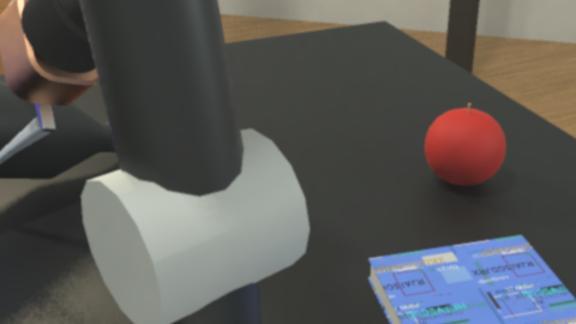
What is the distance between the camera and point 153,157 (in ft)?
1.146

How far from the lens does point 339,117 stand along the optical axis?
35.78 inches

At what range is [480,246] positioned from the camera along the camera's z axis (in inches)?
24.85

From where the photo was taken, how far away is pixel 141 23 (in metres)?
0.328

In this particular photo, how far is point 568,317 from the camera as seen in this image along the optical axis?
54.8cm

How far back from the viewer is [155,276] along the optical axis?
34.0 centimetres

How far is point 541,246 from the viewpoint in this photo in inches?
26.14

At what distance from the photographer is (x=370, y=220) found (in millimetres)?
710
